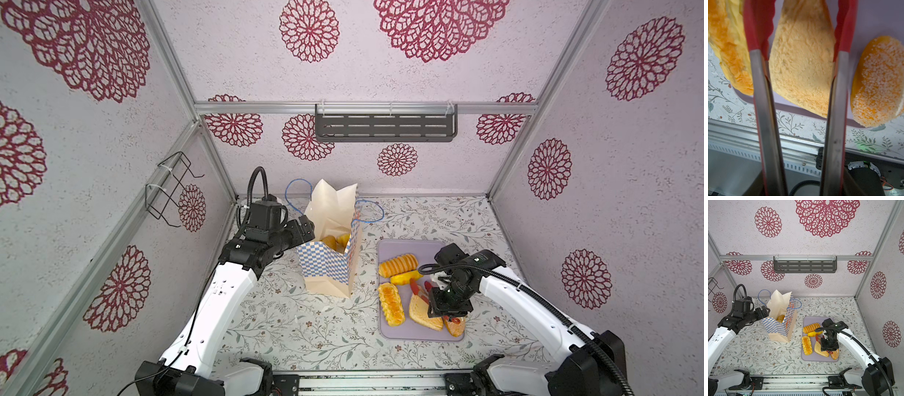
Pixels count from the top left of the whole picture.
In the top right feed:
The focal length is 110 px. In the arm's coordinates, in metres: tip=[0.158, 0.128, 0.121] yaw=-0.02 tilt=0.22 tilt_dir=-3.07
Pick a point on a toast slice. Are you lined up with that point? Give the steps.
Toast slice: at (800, 64)
Where the gripper would land: (813, 110)
Offset right in the picture: about -0.015 m
Offset up in the picture: about 0.061 m
Picture right, in the arm's axes = (cos(yaw), sin(yaw)) = (cos(-0.02), sin(-0.02)) = (1.000, -0.020)
Picture up, in the arm's axes = (-sin(yaw), cos(yaw)) = (0.020, 1.000)
Move = offset right * picture right + offset up * picture up = -0.015 * (1.000, -0.020) + 0.061 * (0.020, 1.000) = (-0.014, 0.061) m
Target = tip + move = (0.158, 0.128) + (-0.014, 0.061) = (0.144, 0.189) m
Distance to move = sqrt((-0.014)^2 + 0.061^2) = 0.063 m
Lined up (within 0.02 m)? 0.063 >= 0.02, so no
